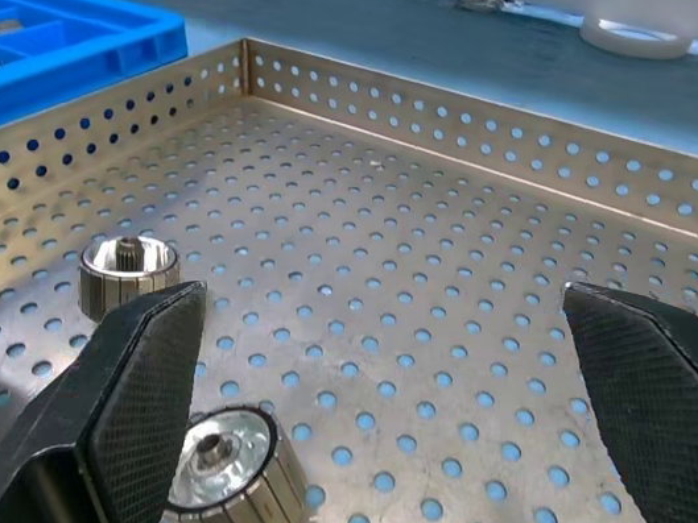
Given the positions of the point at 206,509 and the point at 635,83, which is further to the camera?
the point at 635,83

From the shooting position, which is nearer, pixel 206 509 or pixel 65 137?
pixel 206 509

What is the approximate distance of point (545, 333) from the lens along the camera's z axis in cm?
21.0

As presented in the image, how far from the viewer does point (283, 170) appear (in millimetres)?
286

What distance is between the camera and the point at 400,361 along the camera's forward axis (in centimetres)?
19.4

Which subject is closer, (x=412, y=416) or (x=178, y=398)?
(x=178, y=398)

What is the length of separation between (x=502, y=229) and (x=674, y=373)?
195mm

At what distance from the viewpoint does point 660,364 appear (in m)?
0.075

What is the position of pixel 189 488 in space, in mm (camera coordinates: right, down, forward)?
(-38, 55, 124)

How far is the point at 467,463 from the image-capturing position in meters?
0.165

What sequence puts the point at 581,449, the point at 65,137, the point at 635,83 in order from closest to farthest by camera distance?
1. the point at 581,449
2. the point at 65,137
3. the point at 635,83

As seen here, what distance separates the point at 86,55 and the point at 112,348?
9.27 inches

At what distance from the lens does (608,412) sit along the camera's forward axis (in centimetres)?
8.9

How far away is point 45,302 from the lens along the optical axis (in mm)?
199

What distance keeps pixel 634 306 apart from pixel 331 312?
135mm

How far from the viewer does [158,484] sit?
7.3cm

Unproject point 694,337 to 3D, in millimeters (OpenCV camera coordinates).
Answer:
(49, 11, 75)

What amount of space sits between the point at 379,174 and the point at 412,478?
176 millimetres

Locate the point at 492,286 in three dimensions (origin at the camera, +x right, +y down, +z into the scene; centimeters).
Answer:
(6.2, 1.1, 23.0)

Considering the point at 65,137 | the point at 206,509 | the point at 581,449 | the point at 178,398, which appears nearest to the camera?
the point at 178,398

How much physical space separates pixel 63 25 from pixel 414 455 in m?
0.360

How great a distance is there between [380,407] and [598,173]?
0.608 feet

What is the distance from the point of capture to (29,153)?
23.7 centimetres
